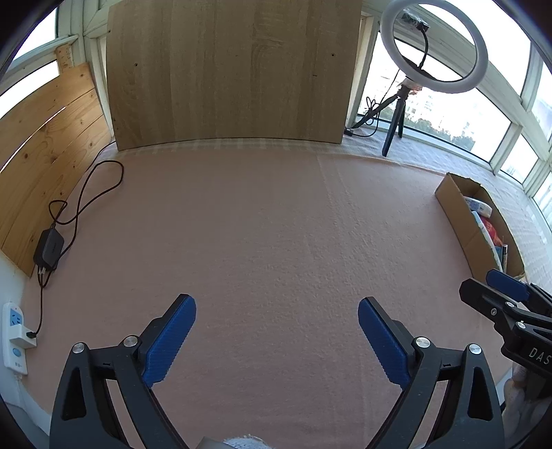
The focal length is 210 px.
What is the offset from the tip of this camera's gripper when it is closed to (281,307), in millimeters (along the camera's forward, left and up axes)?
(93, -4, -44)

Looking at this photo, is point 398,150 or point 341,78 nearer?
point 341,78

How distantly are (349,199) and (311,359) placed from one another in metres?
0.248

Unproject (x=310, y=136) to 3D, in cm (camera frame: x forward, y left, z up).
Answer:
(43.2, -7.4, 22.0)

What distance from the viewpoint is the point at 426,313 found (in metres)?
0.223

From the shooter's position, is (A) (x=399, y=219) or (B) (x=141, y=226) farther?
(A) (x=399, y=219)

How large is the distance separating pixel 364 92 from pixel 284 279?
1.759 feet

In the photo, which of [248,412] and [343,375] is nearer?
[248,412]

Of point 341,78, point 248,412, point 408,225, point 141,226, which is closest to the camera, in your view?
point 248,412

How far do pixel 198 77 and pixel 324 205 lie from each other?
354mm

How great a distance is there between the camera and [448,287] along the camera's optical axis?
0.807 ft

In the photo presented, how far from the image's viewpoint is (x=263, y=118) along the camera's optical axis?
0.397 m

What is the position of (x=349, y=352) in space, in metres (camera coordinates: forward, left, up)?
(0.196, -0.078, -0.126)

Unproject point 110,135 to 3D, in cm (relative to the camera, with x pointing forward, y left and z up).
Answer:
(40.9, 47.0, 28.3)

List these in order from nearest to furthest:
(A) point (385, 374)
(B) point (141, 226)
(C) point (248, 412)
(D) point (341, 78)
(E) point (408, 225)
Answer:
(C) point (248, 412), (A) point (385, 374), (B) point (141, 226), (E) point (408, 225), (D) point (341, 78)

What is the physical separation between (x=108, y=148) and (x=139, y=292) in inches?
18.21

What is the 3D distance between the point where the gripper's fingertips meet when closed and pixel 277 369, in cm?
11.3

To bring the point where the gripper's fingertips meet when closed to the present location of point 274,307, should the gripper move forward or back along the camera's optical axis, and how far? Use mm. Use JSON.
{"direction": "forward", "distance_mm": 93}

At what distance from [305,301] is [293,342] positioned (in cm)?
4.9

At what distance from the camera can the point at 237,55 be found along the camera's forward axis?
0.294 meters

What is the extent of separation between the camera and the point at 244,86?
0.343 metres

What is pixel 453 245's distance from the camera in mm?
296

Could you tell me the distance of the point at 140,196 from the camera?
0.305 meters

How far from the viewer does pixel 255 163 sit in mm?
370

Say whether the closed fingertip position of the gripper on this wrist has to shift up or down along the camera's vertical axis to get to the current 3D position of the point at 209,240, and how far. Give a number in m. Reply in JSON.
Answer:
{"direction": "up", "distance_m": 0.028}

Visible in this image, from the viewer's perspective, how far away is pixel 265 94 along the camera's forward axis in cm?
36.0

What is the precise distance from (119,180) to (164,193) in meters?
0.134
